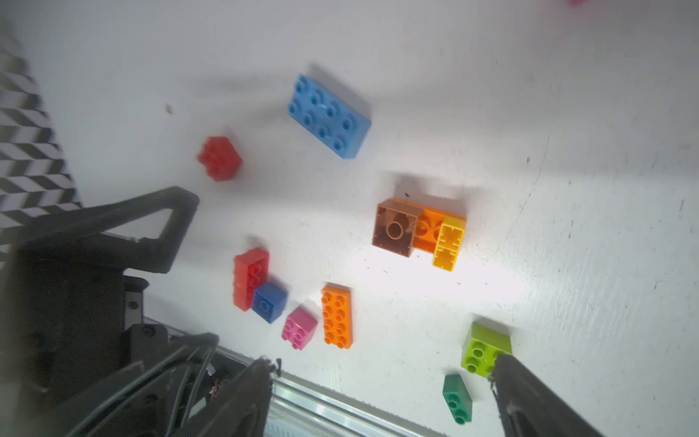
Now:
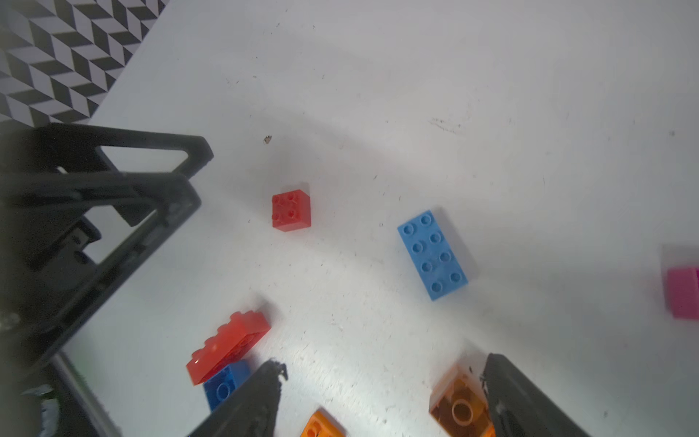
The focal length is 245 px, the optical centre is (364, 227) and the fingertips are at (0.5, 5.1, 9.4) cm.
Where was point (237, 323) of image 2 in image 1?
[240, 262]
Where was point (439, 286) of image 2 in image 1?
[339, 142]
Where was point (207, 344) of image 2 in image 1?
[234, 285]
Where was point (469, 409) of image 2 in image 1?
[399, 226]
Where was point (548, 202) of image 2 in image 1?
out of view
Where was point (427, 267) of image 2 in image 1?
[323, 131]
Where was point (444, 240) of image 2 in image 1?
[323, 96]
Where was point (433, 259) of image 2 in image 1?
[324, 120]
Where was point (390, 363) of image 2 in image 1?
[351, 227]
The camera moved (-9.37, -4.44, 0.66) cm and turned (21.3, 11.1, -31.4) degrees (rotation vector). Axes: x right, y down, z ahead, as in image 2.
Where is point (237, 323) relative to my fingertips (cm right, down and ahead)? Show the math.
In image 1: (240, 262)
Lens distortion: small
Corrected for the turn = (240, 262) rotated by (-21.3, -11.1, 31.4) degrees = (134, 266)
Disparity in x = 134 − 237 = -103 px
Pixels from centre = 134 − 364 = -230 px
Depth = (focal length × move right − pixels from centre × move ahead) / disparity = (245 × (-9.37) − (-230) × 0.66) / (-103) = (-2295.65 − (-151.8)) / (-103) = -2143.85 / (-103) = 20.8 cm
Right of the camera ≈ -10.9 cm
Down from the camera ≈ 7.7 cm
From the fingertips = (right, down, depth) − fingertips = (-10.9, 7.7, 20.8) − (0.5, 5.1, 9.4) = (-11.4, 2.6, 11.4) cm
Between the fingers? no
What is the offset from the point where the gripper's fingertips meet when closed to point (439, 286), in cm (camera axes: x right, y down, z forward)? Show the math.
In image 1: (339, 142)
Lens distortion: small
Corrected for the turn = (339, 142) rotated by (-21.3, -11.1, 31.4) degrees = (317, 218)
Disparity in x = 317 − 439 = -122 px
Pixels from centre = 317 − 364 = -47 px
Depth = (focal length × move right − pixels from centre × move ahead) / disparity = (245 × (-9.37) − (-47) × 0.66) / (-122) = (-2295.65 − (-31.02)) / (-122) = -2264.63 / (-122) = 18.6 cm
Right of the camera ≈ 5.7 cm
Down from the camera ≈ 4.1 cm
From the fingertips = (right, down, depth) − fingertips = (5.7, 4.1, 18.6) − (0.5, 5.1, 9.4) = (5.2, -1.0, 9.2) cm
Between the fingers? no
